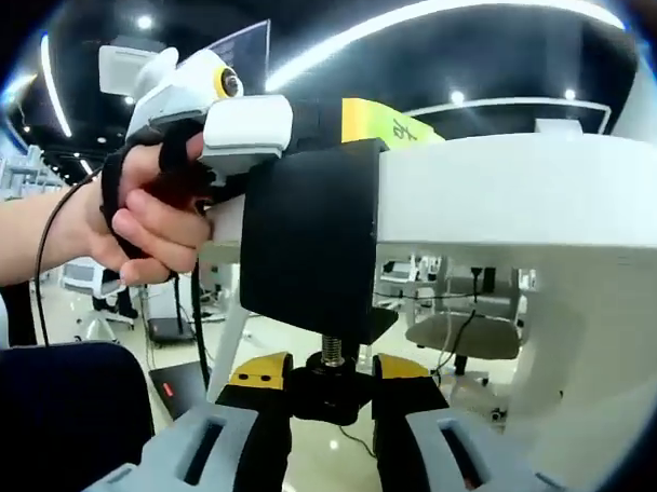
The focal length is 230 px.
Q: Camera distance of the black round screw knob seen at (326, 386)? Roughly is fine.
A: roughly 8 cm
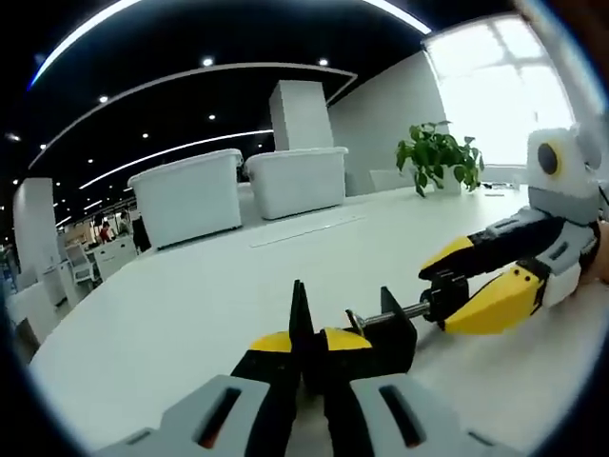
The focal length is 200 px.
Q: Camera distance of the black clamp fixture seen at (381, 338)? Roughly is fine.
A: roughly 9 cm
